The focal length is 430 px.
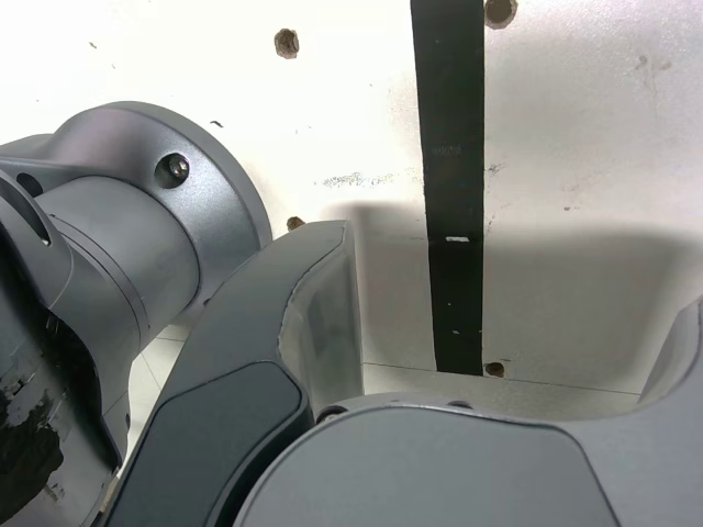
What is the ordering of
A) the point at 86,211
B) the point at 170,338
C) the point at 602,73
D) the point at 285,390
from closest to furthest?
1. the point at 285,390
2. the point at 602,73
3. the point at 86,211
4. the point at 170,338

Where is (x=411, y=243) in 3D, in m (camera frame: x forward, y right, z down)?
(0.162, 0.024, -0.008)

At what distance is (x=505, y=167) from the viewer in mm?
137

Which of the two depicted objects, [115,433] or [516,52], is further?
[115,433]

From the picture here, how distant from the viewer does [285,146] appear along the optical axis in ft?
0.510

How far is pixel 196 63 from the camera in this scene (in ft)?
0.486

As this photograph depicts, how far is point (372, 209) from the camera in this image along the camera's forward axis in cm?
15.9

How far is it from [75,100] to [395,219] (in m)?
0.138

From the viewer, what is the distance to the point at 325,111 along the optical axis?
0.144 m

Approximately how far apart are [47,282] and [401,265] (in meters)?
0.115

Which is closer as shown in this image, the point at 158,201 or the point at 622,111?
the point at 622,111

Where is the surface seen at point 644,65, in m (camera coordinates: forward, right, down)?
(0.113, 0.078, -0.053)

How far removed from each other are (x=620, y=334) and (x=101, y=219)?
18.7 cm

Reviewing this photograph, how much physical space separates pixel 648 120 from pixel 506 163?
39 mm

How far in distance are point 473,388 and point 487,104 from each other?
12.3cm

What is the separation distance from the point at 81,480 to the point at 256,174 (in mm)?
115

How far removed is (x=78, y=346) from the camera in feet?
0.397

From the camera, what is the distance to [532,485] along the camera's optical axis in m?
0.050

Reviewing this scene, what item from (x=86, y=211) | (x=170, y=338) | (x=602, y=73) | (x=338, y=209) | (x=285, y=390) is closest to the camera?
(x=285, y=390)

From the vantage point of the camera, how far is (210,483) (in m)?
0.059

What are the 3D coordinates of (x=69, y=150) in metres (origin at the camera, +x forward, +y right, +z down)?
(0.157, -0.103, -0.042)

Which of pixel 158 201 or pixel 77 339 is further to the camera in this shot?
pixel 158 201

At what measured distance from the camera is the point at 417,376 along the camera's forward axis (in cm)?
19.9
